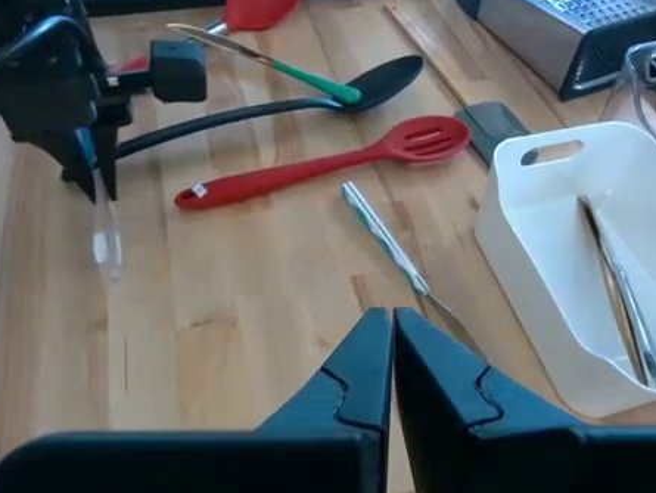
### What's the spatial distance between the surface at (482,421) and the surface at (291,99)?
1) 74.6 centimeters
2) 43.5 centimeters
2

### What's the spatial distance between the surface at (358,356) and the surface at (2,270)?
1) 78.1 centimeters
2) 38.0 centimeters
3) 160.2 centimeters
2

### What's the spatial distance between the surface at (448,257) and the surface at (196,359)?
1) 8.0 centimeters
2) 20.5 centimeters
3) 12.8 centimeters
2

